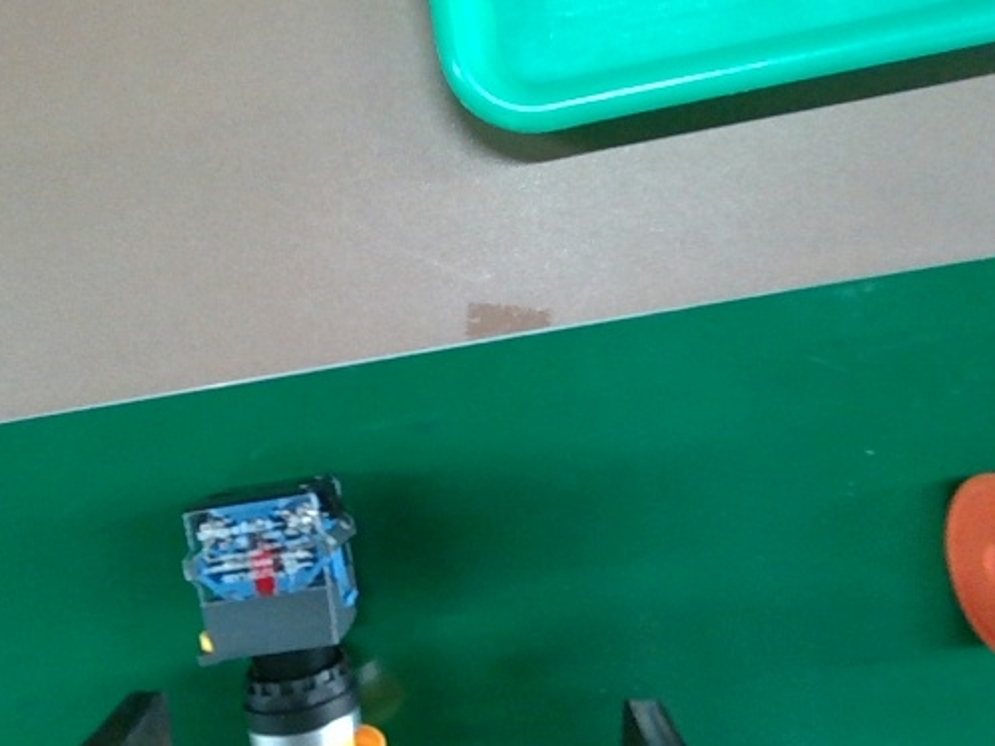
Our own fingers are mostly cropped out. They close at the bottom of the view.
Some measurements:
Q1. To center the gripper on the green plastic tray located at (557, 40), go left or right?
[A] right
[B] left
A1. A

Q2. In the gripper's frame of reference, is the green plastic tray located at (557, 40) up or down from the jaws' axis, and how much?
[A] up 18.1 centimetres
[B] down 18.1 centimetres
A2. A

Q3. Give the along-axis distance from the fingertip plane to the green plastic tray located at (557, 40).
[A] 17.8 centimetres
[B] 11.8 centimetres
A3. B

